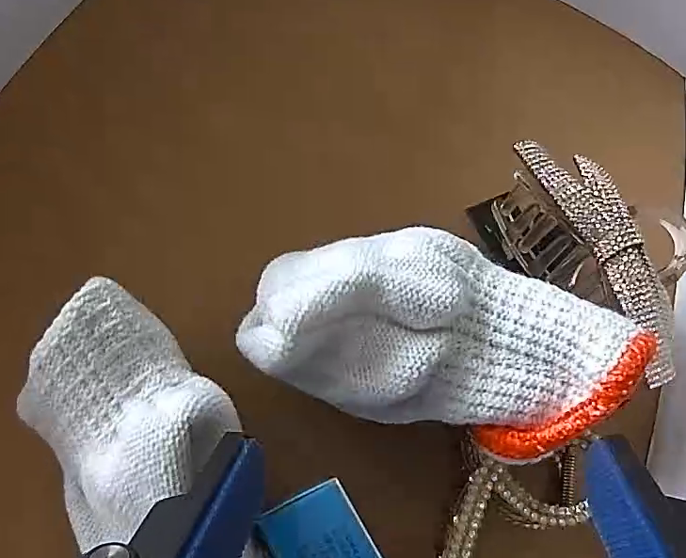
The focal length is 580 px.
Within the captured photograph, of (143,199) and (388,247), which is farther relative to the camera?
(143,199)

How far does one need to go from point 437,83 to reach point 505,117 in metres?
0.033

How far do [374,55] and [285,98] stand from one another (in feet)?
0.152

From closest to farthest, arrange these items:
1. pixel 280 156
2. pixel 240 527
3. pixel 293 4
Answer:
pixel 240 527 < pixel 280 156 < pixel 293 4

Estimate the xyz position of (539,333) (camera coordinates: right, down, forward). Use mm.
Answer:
(43, 12, 123)

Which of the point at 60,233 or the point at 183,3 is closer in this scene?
the point at 60,233

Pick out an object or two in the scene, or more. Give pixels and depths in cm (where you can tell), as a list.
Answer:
- bead chain (464, 531)
- sparkly hair clip (608, 230): 15.8 cm
- glove (434, 333): 12.7 cm

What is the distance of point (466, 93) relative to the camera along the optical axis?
9.38 inches

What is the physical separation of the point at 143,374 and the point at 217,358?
59 millimetres

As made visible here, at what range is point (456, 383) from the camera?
0.423ft

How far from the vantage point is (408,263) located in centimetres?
12.7

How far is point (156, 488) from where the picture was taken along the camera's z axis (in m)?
0.110

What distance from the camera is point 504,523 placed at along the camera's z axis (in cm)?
17.4

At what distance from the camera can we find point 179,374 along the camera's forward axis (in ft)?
0.411

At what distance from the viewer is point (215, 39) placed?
0.226m

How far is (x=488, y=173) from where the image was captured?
0.737ft

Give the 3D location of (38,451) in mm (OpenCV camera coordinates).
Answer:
(-98, 53, 160)

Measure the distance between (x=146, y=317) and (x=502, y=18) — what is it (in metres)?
0.229
